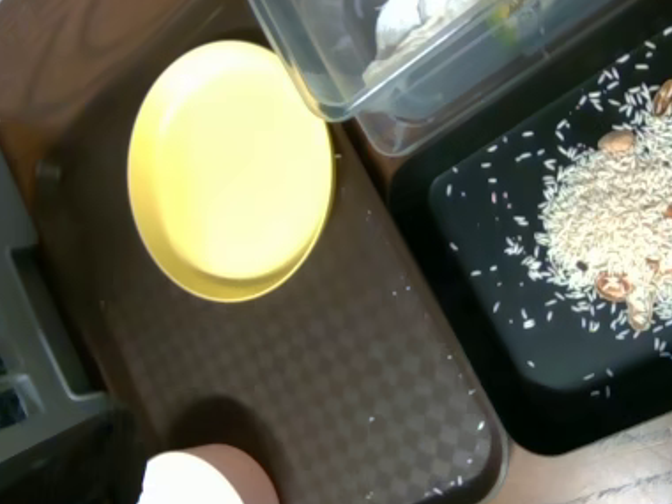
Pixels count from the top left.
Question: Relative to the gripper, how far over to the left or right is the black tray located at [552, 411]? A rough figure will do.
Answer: 8 cm right

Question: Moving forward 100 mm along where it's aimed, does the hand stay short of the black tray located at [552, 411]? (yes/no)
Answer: yes

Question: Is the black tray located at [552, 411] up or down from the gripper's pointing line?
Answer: down

